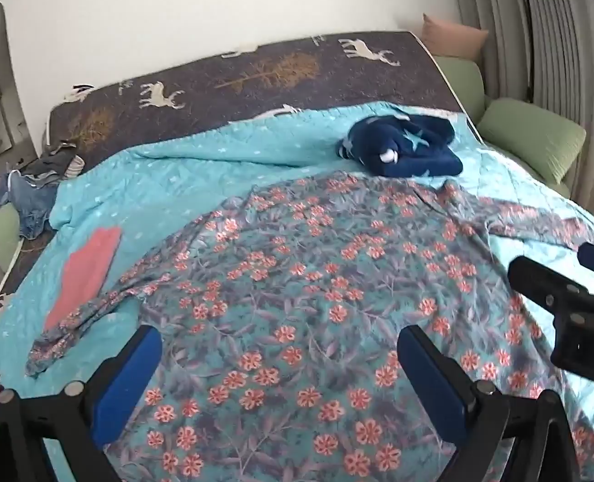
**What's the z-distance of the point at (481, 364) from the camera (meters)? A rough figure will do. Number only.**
0.18

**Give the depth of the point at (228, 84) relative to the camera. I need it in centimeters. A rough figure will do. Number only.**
105

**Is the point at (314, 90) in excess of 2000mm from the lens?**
no

